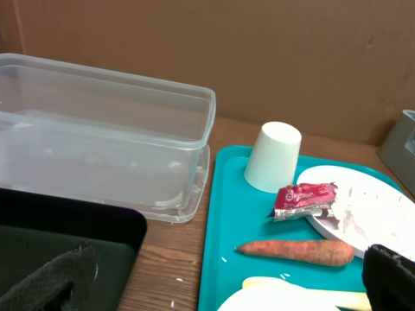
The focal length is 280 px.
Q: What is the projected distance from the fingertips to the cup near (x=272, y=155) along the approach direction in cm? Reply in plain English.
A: Roughly 27.1 centimetres.
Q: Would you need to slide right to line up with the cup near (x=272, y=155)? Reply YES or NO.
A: YES
